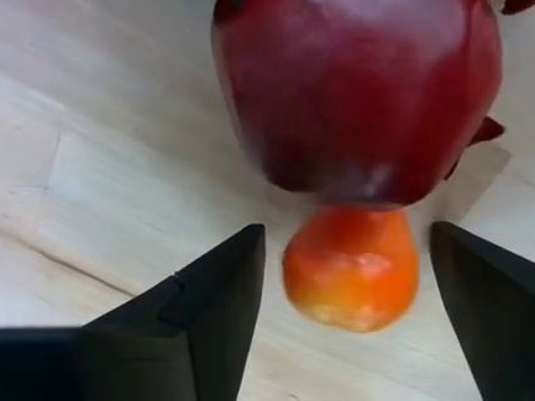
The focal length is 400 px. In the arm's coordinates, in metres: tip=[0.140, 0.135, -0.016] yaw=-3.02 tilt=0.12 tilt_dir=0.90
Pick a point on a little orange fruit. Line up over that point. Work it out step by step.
Little orange fruit: pixel (351, 269)
Where the gripper would land: (357, 245)
Offset right in the picture ≈ -0.002 m
Offset up in the picture ≈ 0.003 m
Picture right, in the arm's axes = (cos(yaw), sin(yaw)) = (cos(-3.02), sin(-3.02)) = (-0.993, -0.121)
Picture up, in the arm's axes = (-sin(yaw), cos(yaw)) = (0.121, -0.993)
Move = offset right × picture right + offset up × picture up = -0.002 × (-0.993, -0.121) + 0.003 × (0.121, -0.993) = (0.002, -0.003) m
Goal = tip + move = (0.140, 0.135) + (0.002, -0.003) = (0.142, 0.132) m
Length of the move = √(0.002² + (-0.003)²) = 0.004 m
Lined up to begin with (within 0.02 m)? 0.004 < 0.02, so yes
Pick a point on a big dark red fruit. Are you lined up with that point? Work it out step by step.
Big dark red fruit: pixel (356, 74)
Where the gripper would land: (357, 245)
Offset right in the picture ≈ -0.003 m
Offset up in the picture ≈ 0.053 m
Picture right, in the arm's axes = (cos(yaw), sin(yaw)) = (cos(-3.02), sin(-3.02)) = (-0.993, -0.121)
Picture up, in the arm's axes = (-sin(yaw), cos(yaw)) = (0.121, -0.993)
Move = offset right × picture right + offset up × picture up = -0.003 × (-0.993, -0.121) + 0.053 × (0.121, -0.993) = (0.009, -0.052) m
Goal = tip + move = (0.140, 0.135) + (0.009, -0.052) = (0.149, 0.083) m
Length of the move = √(0.009² + (-0.052)²) = 0.053 m
Lined up (within 0.02 m)? 0.053 ≥ 0.02, so no
